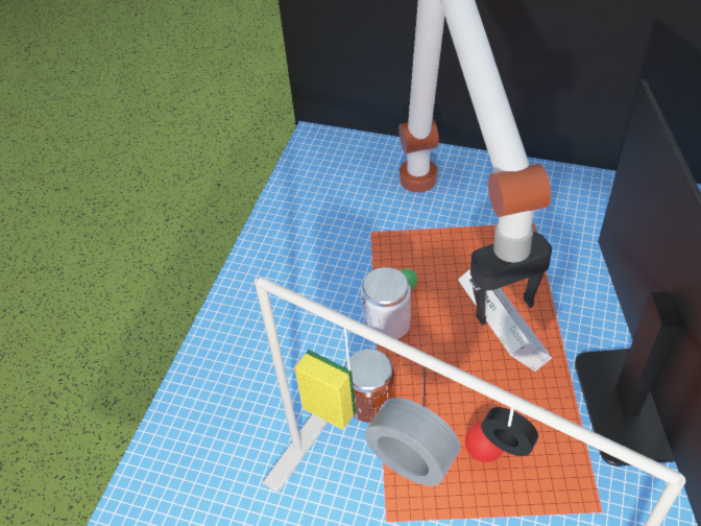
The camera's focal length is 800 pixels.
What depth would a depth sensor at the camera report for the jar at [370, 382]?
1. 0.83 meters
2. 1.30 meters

2

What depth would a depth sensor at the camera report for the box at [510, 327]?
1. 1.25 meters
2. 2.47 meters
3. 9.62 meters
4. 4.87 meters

1

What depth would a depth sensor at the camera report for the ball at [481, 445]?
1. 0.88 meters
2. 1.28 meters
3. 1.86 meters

2

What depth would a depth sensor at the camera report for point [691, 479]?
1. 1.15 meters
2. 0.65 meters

1

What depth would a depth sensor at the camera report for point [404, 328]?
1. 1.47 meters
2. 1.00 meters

1

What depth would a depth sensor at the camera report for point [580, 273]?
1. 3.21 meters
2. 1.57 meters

2

